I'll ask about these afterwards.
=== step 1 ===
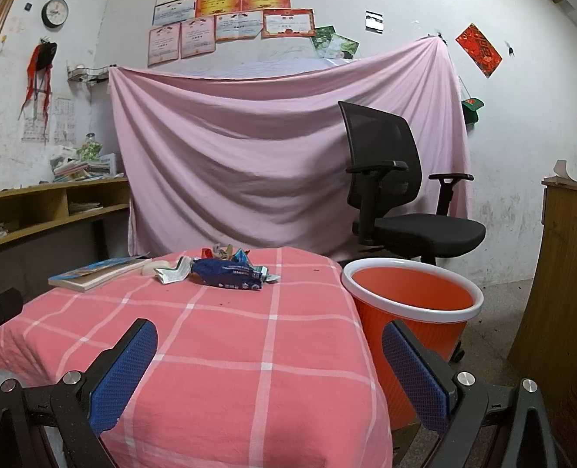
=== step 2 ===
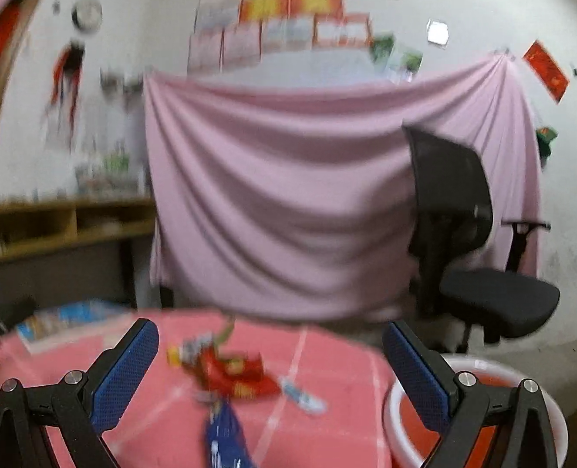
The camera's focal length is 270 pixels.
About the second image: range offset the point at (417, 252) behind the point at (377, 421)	51 cm.
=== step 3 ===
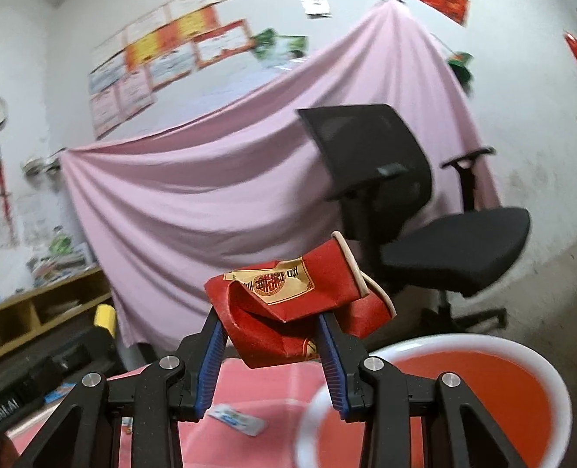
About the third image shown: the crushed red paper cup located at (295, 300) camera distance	11 cm.
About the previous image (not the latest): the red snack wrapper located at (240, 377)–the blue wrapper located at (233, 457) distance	10 cm.
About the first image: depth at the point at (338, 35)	111 cm.
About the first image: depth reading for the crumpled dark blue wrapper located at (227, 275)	37 cm.
